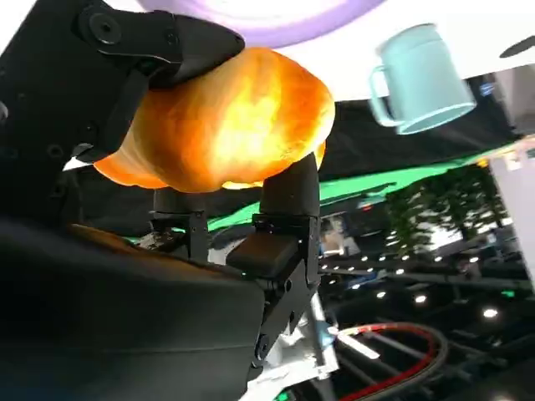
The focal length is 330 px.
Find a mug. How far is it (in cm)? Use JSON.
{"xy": [422, 79], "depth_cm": 33.1}
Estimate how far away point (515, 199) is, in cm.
227.4
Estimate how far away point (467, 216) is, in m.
3.726
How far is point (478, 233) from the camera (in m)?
3.710
